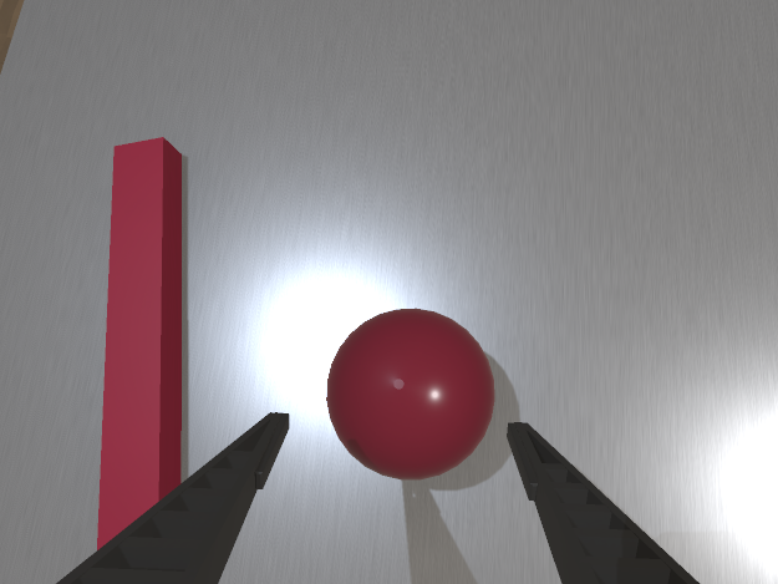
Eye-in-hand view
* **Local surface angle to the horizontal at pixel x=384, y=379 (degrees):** 9°
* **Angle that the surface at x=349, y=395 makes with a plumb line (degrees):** 54°
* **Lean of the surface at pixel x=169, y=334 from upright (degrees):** 0°
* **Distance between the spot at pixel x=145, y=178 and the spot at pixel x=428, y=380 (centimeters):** 19.2 cm
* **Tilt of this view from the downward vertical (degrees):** 18°
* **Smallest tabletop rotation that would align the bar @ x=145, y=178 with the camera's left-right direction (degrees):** 84°
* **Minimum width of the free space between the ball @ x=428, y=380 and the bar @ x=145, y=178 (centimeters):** 8.4 cm
